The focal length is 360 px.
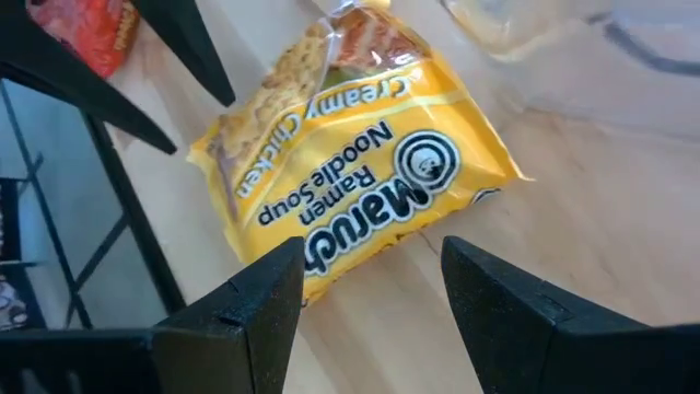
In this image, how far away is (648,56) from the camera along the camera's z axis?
0.413 feet

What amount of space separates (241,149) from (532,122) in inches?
4.99

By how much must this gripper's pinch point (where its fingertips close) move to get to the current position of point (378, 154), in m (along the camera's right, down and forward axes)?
(0.002, -0.033, 0.025)

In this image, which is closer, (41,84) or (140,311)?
(41,84)

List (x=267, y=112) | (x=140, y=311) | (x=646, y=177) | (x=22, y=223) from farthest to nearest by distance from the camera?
(x=22, y=223) → (x=140, y=311) → (x=267, y=112) → (x=646, y=177)

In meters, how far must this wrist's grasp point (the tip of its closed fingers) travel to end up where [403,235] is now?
0.03

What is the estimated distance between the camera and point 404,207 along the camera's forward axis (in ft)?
0.43

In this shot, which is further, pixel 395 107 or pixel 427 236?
pixel 427 236

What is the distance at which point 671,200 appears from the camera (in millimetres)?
121

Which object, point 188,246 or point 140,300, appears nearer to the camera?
point 188,246

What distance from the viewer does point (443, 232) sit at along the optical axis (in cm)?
15.6

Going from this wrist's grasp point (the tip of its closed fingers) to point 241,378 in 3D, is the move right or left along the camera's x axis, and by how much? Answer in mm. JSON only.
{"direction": "left", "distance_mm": 28}

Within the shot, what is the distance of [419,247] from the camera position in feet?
0.53

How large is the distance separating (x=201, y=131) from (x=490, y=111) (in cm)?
17.8

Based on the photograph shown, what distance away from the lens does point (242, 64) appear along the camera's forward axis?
0.22m

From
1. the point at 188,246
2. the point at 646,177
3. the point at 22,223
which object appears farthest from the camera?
the point at 22,223

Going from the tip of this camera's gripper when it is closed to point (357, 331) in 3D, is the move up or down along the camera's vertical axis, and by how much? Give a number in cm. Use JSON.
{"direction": "down", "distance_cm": 4.8}

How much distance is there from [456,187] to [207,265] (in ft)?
0.55

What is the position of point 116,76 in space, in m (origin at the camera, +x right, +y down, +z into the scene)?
(-0.188, -0.097, 0.287)

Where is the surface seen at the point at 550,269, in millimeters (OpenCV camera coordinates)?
(79, 29, 136)

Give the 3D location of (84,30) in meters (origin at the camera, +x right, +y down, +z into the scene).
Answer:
(-0.198, -0.125, 0.266)

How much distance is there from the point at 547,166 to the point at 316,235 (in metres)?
0.10

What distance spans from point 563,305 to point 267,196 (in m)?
0.12

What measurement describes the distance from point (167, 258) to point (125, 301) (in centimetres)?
175.1

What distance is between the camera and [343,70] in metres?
0.14

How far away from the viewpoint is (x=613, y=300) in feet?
0.41

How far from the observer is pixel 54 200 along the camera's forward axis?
80.95 inches
